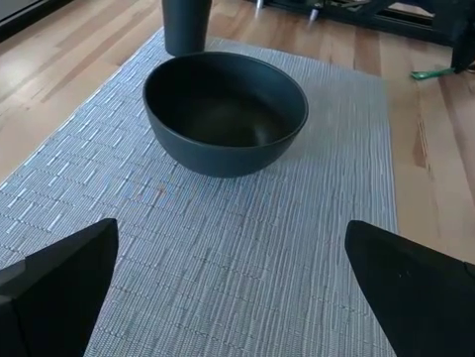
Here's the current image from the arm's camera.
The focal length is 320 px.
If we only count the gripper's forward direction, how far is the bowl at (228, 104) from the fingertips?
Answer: 27.6 centimeters from the fingertips.
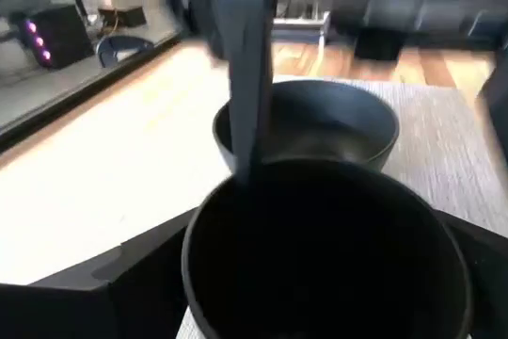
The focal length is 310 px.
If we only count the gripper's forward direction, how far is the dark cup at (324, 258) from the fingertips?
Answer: 2.3 centimeters from the fingertips.
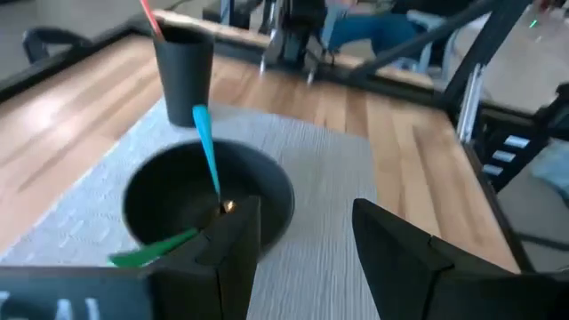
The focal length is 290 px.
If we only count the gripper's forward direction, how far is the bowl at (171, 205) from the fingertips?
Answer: 17.1 centimeters from the fingertips.
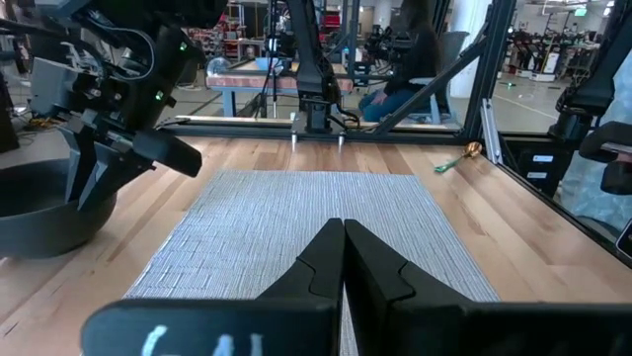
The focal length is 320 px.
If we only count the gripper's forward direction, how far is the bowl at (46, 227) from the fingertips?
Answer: 18.1 centimeters from the fingertips.
